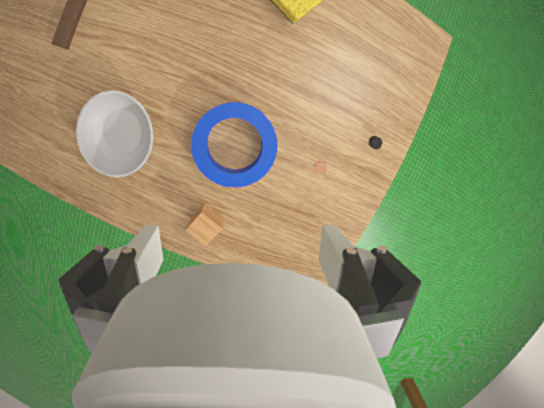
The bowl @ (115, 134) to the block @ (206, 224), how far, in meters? around 0.188 metres
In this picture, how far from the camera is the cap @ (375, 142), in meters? around 0.402 metres
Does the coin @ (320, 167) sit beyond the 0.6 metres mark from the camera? no
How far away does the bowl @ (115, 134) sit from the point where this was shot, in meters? around 0.364 metres
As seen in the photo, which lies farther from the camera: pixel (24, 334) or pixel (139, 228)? pixel (24, 334)
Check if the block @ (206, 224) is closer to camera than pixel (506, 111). yes
